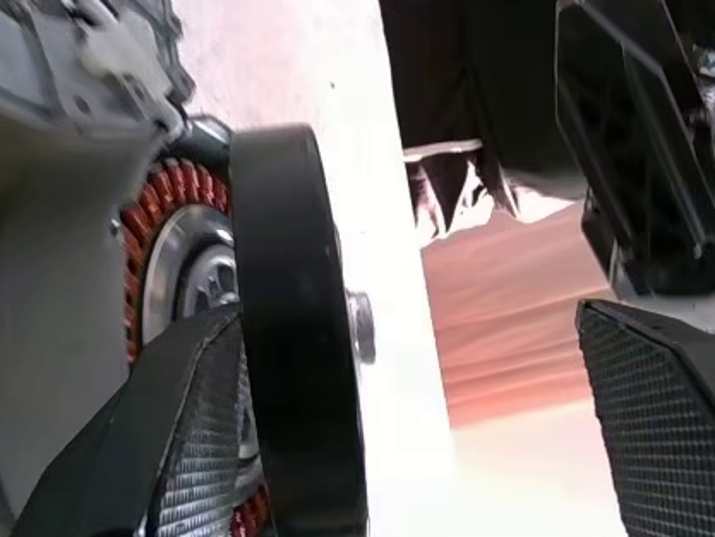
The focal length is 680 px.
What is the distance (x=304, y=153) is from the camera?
0.12 meters

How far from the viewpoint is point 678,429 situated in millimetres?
75

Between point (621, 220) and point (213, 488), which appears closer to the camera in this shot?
point (213, 488)

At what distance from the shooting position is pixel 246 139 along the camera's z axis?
0.14 meters

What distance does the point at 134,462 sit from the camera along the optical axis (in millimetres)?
65

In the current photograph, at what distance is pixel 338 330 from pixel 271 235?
0.02 metres

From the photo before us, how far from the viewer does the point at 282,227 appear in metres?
0.10

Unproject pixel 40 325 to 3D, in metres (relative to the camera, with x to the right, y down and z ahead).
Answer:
(-0.048, 0.009, 0.101)

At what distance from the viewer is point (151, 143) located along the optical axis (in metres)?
0.12

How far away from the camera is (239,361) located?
10.4cm

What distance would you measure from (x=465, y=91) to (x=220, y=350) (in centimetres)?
85.2

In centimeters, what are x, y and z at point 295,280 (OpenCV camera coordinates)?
(-0.9, 0.2, 9.9)

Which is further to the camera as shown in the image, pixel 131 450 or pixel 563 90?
pixel 563 90

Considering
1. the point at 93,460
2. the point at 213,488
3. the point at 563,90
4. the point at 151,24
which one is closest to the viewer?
the point at 93,460

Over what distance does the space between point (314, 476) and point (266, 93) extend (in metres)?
0.24

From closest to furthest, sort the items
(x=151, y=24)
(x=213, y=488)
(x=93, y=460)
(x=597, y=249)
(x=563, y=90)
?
(x=93, y=460) → (x=213, y=488) → (x=151, y=24) → (x=563, y=90) → (x=597, y=249)

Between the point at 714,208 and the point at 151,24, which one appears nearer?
the point at 151,24

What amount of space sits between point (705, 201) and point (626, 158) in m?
0.02

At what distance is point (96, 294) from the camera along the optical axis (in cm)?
9.9

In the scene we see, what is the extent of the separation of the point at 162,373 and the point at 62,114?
0.157 feet

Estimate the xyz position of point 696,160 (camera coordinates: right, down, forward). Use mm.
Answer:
(89, -28, 177)

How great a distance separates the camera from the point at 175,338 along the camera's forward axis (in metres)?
0.09
